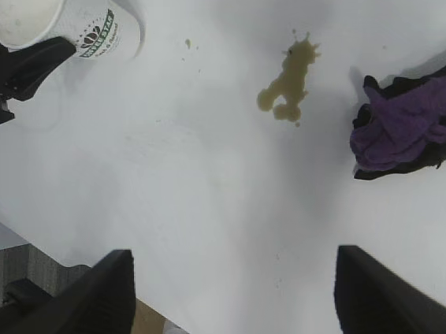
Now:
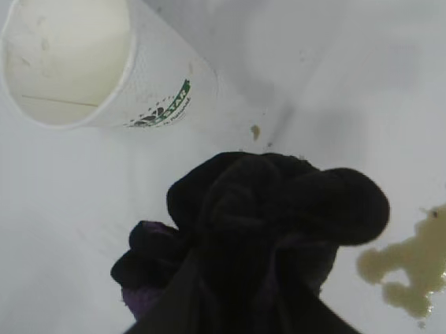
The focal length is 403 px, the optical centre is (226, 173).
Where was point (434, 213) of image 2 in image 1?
[290, 51]
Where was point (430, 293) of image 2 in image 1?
[299, 103]
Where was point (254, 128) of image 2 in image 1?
[186, 41]
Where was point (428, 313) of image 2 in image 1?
[299, 116]
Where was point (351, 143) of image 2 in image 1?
[239, 27]
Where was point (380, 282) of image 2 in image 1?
[272, 107]
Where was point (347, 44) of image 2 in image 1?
out of view
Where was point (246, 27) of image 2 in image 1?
out of view
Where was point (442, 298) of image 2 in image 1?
[305, 103]
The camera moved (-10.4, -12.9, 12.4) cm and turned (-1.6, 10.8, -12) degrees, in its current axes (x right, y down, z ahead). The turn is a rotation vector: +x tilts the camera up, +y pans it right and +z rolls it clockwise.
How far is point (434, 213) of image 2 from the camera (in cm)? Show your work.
In image 1: (290, 51)
Lens distortion: small
With the camera's turn undone = (290, 51) rotated by (1.6, -10.8, 12) degrees = (239, 49)
Disparity in x = 239 - 434 = -195 px
Pixels from centre = 239 - 226 = 13 px
Depth = (focal length * move right - pixels from centre * move ahead) / disparity = (403 * (-10.4) - 13 * 12.4) / (-195) = (-4191.2 - 161.2) / (-195) = -4352.4 / (-195) = 22.3 cm
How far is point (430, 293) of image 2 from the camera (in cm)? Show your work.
In image 1: (299, 103)
Lens distortion: small
With the camera's turn undone = (299, 103) rotated by (1.6, -10.8, 12) degrees = (237, 101)
Disparity in x = 237 - 430 = -193 px
Pixels from centre = 237 - 226 = 11 px
Depth = (focal length * move right - pixels from centre * move ahead) / disparity = (403 * (-10.4) - 11 * 12.4) / (-193) = (-4191.2 - 136.4) / (-193) = -4327.6 / (-193) = 22.4 cm
